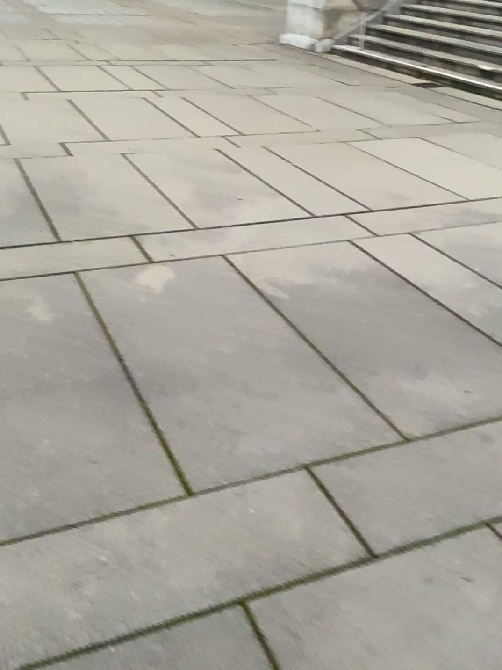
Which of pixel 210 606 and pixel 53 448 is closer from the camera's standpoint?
pixel 210 606

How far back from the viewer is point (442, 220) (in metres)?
4.36

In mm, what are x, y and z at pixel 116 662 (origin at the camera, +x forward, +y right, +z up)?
(1655, -291, -707)

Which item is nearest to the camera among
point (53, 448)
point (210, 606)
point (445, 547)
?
point (210, 606)

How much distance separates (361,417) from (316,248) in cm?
154

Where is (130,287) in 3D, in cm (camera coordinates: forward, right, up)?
(338, -55, 22)

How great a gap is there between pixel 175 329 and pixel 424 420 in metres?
1.08

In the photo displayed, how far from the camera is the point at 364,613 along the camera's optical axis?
1.79m

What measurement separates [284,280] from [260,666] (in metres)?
2.11

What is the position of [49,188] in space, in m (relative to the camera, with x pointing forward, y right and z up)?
(4.54, -1.23, 0.89)

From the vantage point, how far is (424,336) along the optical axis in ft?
10.0

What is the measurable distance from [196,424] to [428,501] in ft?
2.54

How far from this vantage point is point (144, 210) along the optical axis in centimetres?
430

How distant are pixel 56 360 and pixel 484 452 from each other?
1.55 metres

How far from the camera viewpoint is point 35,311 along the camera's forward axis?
3135mm

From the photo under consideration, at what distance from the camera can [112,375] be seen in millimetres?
2714

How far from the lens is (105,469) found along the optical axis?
7.33ft

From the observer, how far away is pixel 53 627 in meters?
1.73

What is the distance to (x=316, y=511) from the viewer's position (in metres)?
2.10

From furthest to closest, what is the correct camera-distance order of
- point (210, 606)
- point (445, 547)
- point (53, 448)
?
1. point (53, 448)
2. point (445, 547)
3. point (210, 606)

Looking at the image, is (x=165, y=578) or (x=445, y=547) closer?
(x=165, y=578)

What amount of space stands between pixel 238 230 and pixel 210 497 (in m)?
2.19
